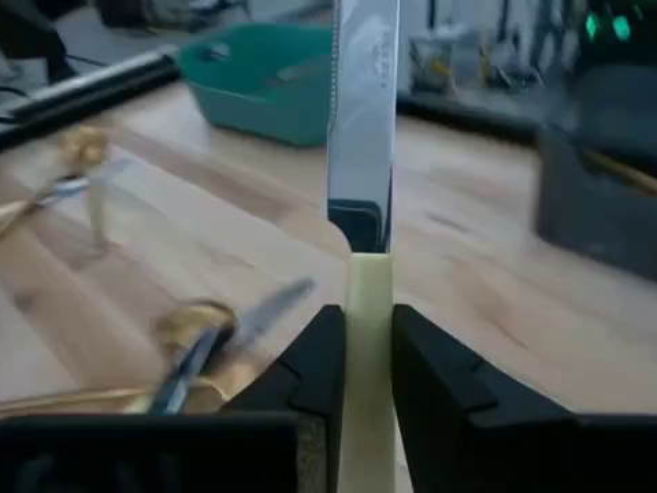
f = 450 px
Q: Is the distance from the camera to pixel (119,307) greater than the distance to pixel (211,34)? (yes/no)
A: no
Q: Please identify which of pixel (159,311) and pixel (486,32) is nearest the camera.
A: pixel (159,311)
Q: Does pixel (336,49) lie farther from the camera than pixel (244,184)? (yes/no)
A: no
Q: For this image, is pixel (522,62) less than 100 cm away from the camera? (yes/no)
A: no
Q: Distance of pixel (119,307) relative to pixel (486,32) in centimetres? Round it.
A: 335
